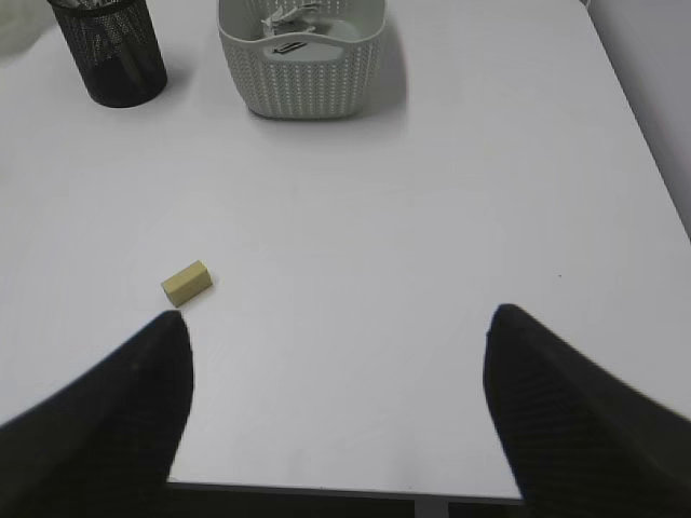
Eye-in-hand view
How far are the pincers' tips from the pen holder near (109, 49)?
0.450m from the fingertips.
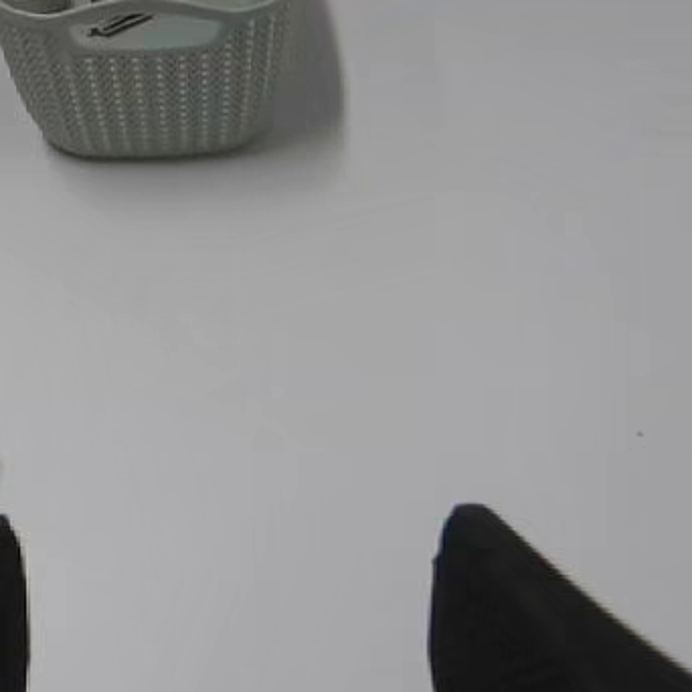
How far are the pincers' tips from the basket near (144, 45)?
0.363m from the fingertips.
